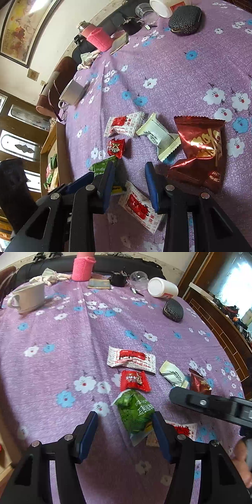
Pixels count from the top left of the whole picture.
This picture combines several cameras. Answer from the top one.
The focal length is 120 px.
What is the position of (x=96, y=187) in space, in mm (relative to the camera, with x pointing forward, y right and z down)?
(76, -22, 44)

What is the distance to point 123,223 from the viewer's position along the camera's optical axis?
0.12m

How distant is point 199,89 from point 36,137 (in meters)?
3.49

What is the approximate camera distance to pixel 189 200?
0.198ft

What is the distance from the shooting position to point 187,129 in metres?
0.10

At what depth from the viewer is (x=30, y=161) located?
2198 mm

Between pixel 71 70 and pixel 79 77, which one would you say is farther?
pixel 71 70

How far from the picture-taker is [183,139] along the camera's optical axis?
0.10 metres

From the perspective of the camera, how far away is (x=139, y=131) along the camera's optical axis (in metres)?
0.15

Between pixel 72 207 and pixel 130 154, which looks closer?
pixel 72 207

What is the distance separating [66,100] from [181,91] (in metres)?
0.35

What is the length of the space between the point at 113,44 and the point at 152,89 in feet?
1.20

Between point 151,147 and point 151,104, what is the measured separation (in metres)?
0.06

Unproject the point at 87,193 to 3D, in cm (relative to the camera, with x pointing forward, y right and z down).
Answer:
(6.9, -2.6, 4.5)

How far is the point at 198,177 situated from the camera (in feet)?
0.26

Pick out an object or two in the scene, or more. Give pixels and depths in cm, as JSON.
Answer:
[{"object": "white-red packet", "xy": [142, 209], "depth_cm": 11.0}, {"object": "dark red snack packet", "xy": [200, 147], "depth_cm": 8.2}]

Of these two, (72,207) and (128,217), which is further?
(128,217)

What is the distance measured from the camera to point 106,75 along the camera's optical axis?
1.019 feet
